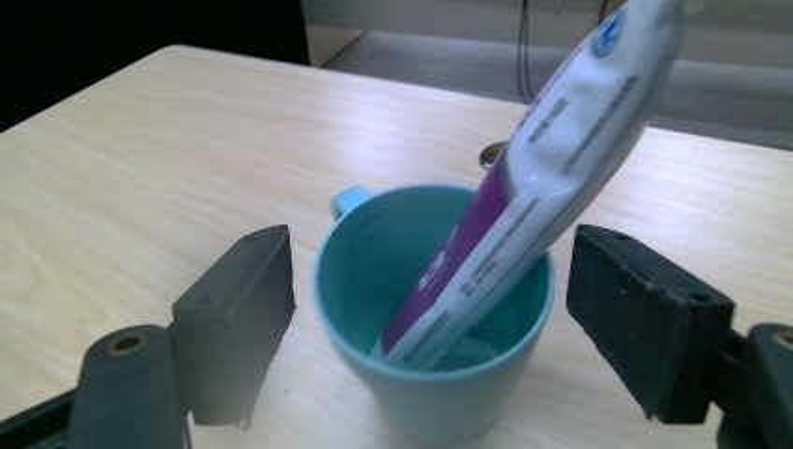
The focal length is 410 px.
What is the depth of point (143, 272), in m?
0.298
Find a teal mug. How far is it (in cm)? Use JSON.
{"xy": [442, 403], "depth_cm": 13.6}
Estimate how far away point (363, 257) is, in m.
0.185
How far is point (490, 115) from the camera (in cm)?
38.6
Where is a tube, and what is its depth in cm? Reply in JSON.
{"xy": [582, 126], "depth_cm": 11.1}
